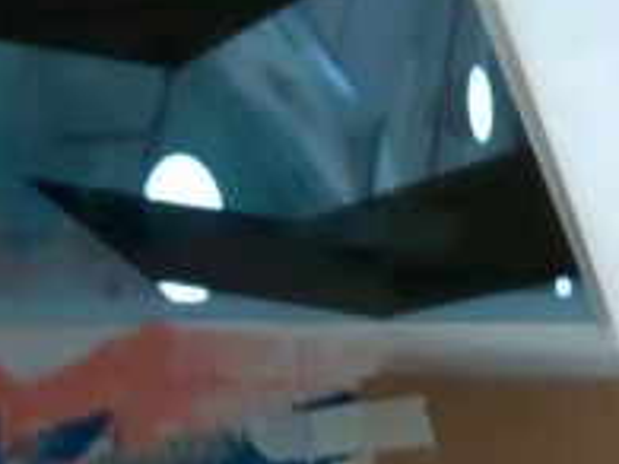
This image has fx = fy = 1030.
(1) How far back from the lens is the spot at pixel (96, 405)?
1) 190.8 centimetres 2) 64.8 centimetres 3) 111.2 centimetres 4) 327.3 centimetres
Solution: 3
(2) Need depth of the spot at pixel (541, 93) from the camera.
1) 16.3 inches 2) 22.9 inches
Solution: 2
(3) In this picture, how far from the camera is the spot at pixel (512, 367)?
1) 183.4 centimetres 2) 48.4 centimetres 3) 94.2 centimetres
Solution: 3
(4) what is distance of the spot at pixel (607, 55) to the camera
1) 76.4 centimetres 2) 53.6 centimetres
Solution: 2
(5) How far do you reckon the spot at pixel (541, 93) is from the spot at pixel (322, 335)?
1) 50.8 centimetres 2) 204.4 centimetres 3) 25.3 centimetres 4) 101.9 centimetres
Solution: 1
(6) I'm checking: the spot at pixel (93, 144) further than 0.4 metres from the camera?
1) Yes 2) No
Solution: 1
